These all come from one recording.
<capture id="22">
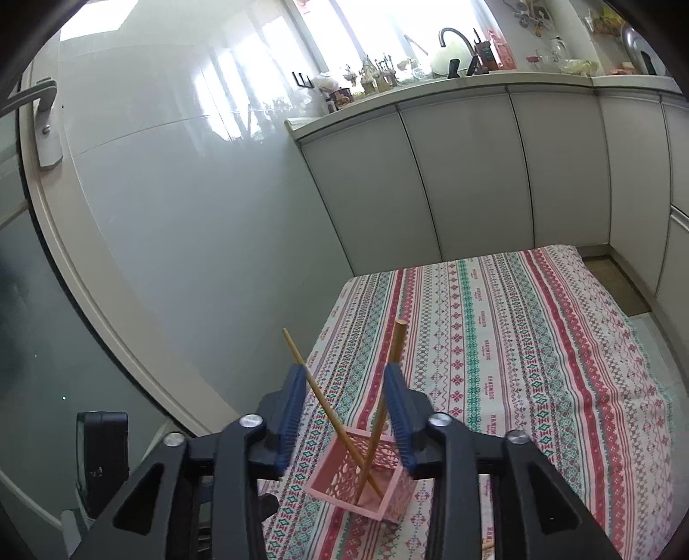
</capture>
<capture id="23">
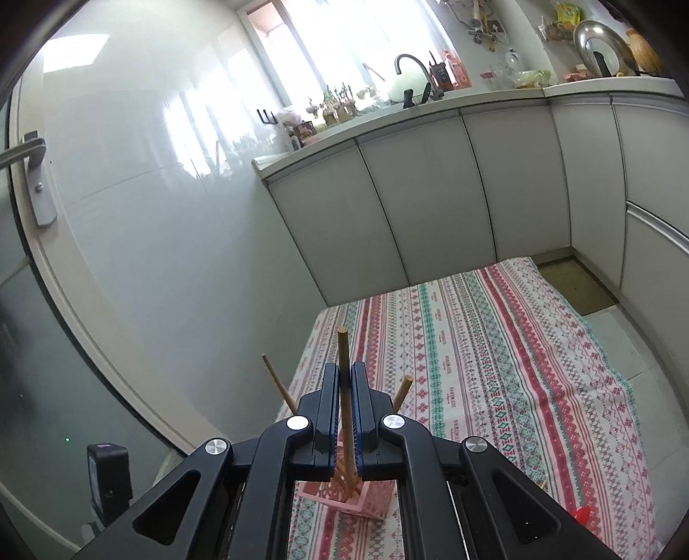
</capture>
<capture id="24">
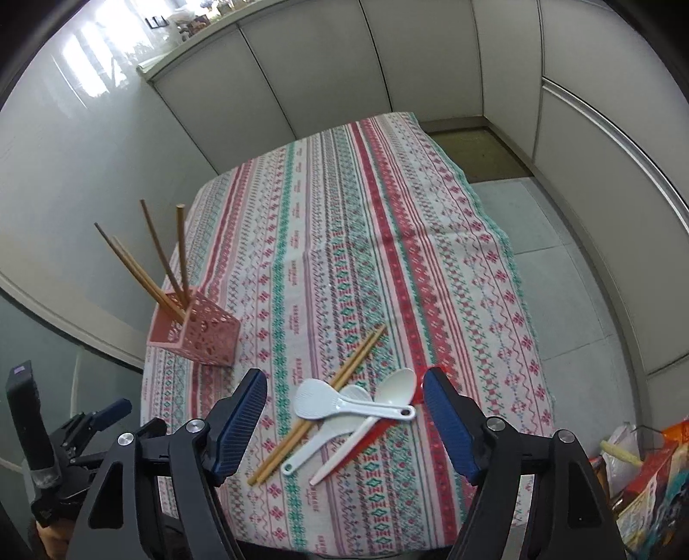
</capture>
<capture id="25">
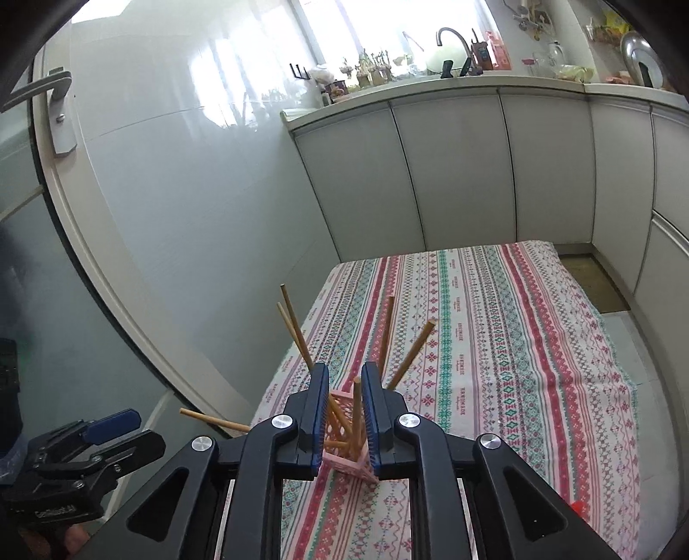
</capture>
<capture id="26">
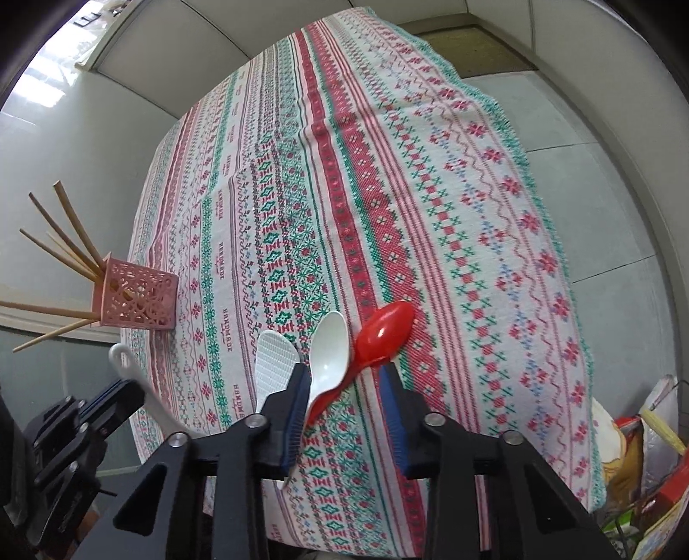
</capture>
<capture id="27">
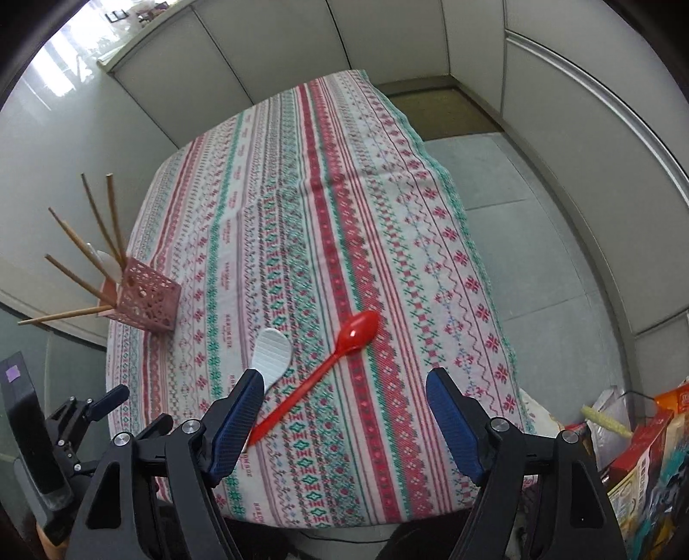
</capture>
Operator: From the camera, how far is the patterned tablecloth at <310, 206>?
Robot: 31.0 centimetres
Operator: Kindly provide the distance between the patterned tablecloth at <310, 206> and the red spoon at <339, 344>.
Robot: 17.6 centimetres
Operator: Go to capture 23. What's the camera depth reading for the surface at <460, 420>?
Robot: 33.3 centimetres
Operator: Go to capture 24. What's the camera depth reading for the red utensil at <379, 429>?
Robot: 25.3 centimetres
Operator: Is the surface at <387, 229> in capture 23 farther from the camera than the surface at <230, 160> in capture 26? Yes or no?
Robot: yes
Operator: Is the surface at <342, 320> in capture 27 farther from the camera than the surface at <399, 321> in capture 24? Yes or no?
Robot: no
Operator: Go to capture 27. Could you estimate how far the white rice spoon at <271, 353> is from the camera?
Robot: 25.8 centimetres
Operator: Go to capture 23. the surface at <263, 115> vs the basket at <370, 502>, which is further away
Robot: the surface at <263, 115>
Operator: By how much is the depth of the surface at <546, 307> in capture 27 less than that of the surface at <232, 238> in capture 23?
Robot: 26.6 centimetres
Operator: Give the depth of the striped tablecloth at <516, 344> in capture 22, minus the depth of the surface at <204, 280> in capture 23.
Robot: -26.7 centimetres
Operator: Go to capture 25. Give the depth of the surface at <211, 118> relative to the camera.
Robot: 52.7 centimetres
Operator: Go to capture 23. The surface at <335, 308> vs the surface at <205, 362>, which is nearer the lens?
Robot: the surface at <205, 362>
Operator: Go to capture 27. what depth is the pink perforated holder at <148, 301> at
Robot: 27.0 centimetres
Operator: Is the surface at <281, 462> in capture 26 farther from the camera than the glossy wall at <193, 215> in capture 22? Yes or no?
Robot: no
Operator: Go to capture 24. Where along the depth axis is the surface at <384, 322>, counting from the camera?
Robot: 30.2 centimetres
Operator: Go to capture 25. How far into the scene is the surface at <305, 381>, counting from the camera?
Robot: 44.2 centimetres
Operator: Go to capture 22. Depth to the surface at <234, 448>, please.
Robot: 6.2 centimetres
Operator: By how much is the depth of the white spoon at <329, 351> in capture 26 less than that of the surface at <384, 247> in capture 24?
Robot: 17.2 centimetres
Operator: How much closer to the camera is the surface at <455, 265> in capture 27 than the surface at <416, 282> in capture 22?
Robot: 34.7 centimetres
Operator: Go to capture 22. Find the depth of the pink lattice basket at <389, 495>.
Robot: 17.1 centimetres
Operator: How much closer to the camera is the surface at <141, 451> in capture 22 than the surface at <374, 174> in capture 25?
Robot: 70.0 centimetres
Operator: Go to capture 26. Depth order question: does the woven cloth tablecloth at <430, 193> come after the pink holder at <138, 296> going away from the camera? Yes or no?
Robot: no
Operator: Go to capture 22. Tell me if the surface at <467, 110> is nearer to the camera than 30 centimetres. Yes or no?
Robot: no
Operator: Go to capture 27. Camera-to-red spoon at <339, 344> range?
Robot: 23.8 centimetres
